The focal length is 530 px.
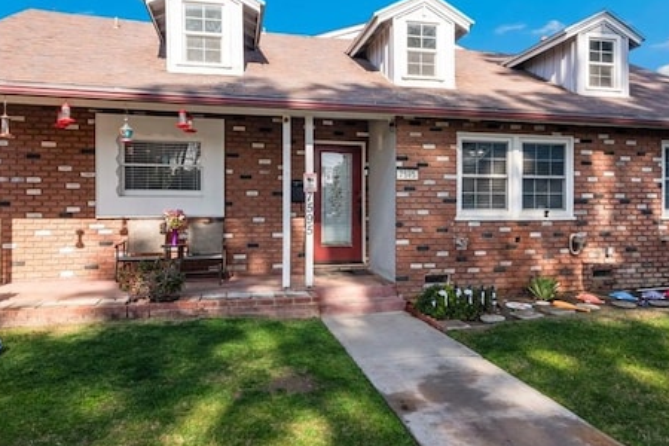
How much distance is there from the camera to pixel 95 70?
298 inches

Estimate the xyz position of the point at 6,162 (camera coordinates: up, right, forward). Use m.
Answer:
(0.91, -4.87, 8.21)

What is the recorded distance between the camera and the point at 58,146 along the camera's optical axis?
8360mm

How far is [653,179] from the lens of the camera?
8759mm

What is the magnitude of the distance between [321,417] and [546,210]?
6.08 m

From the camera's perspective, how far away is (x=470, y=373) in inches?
191

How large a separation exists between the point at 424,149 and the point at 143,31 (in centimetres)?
612

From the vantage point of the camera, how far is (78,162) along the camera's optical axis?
27.6 ft

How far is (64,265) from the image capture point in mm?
8447

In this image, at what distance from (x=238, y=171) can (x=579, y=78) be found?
6.37 m

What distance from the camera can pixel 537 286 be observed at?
26.4 ft

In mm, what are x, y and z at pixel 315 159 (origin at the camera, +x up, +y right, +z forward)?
(1109, -313, 9314)

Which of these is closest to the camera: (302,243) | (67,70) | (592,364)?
(592,364)

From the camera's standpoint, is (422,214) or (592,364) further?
(422,214)

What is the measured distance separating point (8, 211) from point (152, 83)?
10.1 ft

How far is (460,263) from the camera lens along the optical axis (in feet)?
26.6

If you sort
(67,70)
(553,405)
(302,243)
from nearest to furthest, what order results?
(553,405) < (67,70) < (302,243)

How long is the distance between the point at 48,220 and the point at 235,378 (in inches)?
207

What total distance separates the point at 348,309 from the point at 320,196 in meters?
2.63

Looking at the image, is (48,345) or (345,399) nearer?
(345,399)

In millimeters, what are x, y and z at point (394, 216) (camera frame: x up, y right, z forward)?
(103, 906, 7891)

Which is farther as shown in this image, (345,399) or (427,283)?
(427,283)

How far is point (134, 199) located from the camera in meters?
8.58
